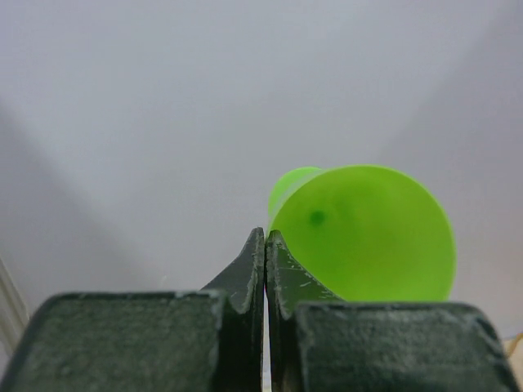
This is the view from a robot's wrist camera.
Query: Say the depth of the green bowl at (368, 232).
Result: The image puts the green bowl at (368, 232) at a depth of 0.176 meters.
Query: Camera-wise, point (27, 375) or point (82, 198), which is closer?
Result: Of point (27, 375) and point (82, 198), the one in front from the camera's view is point (27, 375).
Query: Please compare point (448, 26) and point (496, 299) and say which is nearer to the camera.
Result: Out of point (448, 26) and point (496, 299), closest to the camera is point (448, 26).
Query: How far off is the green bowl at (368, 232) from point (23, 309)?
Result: The real-world distance between point (23, 309) and the green bowl at (368, 232) is approximately 0.635 meters.
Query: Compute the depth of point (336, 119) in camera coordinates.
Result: Seen from the camera, point (336, 119) lies at a depth of 0.506 meters.
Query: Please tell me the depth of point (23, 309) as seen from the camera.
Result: The image puts point (23, 309) at a depth of 0.551 meters.
